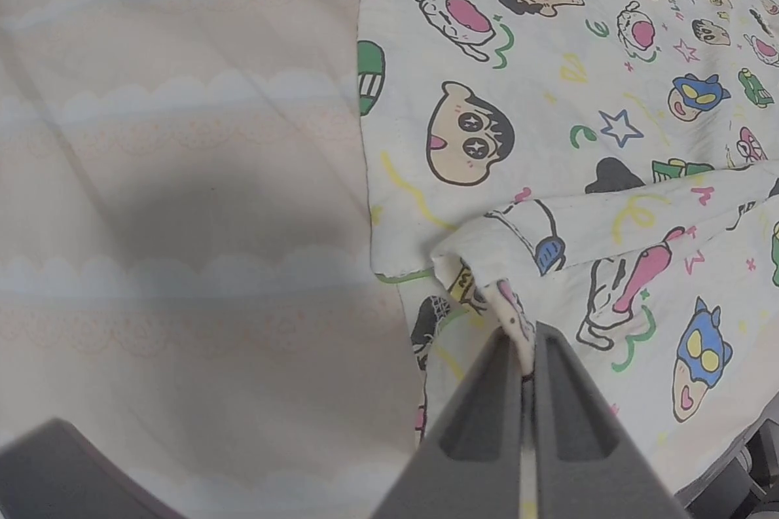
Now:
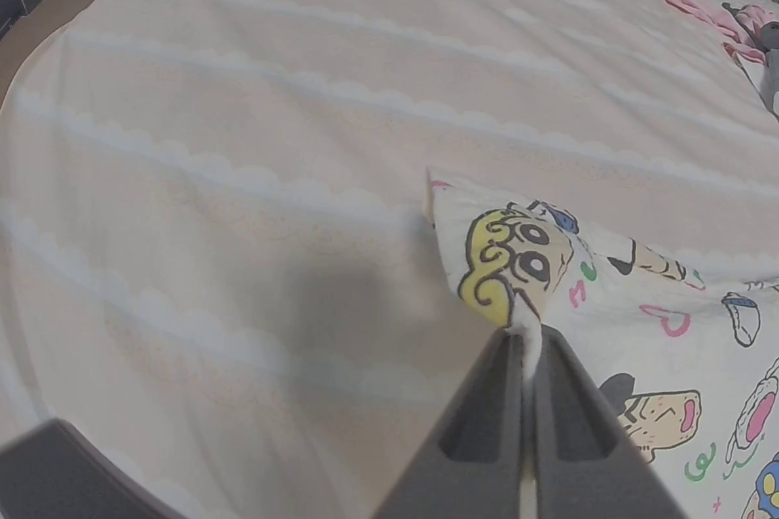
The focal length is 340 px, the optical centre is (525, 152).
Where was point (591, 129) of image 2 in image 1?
out of view
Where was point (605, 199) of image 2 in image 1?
out of view
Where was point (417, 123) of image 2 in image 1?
out of view
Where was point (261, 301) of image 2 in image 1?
out of view
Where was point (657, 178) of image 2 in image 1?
out of view
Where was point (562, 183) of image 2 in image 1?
out of view
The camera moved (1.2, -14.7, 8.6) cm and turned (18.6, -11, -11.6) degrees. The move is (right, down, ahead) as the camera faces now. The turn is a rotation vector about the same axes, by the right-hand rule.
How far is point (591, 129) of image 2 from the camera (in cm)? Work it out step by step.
Match in image 1: out of view, so can't triangulate
Depth by eye ≈ 25.1 cm
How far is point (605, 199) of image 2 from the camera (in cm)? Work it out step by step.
Match in image 1: out of view, so can't triangulate
Depth by eye ≈ 21.5 cm
